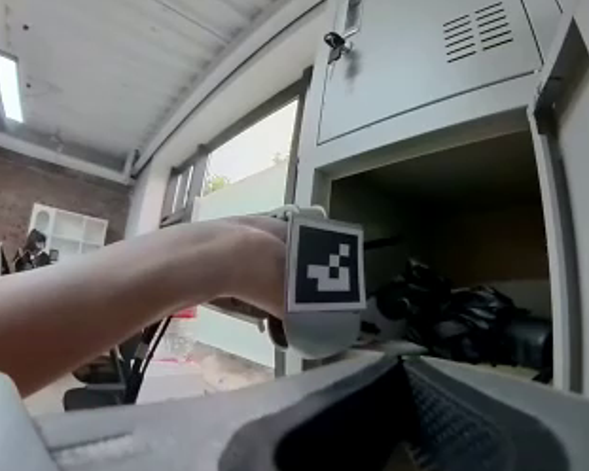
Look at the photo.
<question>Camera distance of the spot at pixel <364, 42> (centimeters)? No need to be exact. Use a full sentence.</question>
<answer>The spot at pixel <364, 42> lies at roughly 32 cm from the camera.</answer>
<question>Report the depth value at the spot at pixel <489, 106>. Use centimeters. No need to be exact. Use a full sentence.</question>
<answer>In camera coordinates, the spot at pixel <489, 106> has a depth of 18 cm.</answer>
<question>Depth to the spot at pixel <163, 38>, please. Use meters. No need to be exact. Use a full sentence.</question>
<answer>Relative to the camera, the spot at pixel <163, 38> sits at a depth of 2.03 m.</answer>
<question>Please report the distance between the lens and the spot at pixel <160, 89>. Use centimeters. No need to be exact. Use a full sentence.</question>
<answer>Looking through the camera, the spot at pixel <160, 89> is about 268 cm away.</answer>
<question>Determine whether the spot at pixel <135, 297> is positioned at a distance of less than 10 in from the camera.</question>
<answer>Yes.</answer>
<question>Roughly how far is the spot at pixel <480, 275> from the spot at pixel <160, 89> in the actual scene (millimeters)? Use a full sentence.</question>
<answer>In the real scene, the spot at pixel <480, 275> and the spot at pixel <160, 89> are separated by 3158 mm, point to point.</answer>
